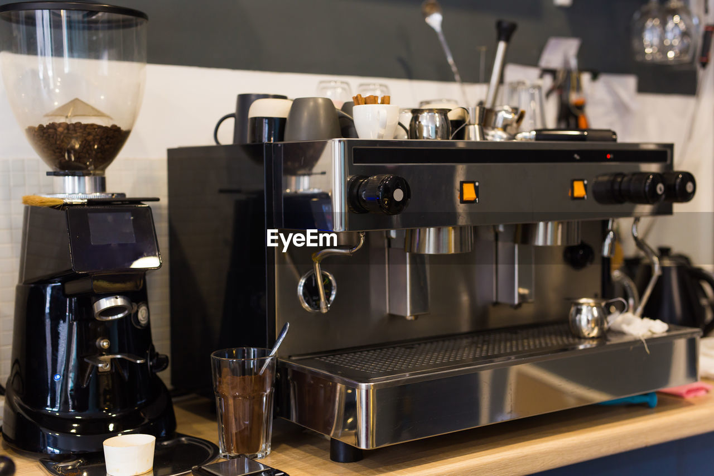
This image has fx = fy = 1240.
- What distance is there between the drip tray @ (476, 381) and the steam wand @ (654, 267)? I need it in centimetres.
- around 49.3 cm
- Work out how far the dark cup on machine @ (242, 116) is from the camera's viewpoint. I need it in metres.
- around 1.880 m
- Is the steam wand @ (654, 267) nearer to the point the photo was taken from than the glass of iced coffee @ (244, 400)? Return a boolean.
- false
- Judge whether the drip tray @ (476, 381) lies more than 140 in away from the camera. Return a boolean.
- false
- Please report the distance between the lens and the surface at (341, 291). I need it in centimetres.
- around 184.0 cm
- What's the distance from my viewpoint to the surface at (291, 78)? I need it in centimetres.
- around 218.3 cm
